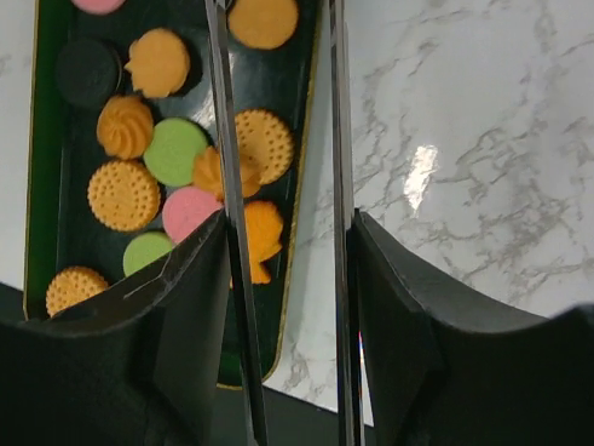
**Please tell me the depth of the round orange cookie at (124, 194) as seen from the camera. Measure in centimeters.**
31.2 cm

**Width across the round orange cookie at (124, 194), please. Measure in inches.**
1.9 in

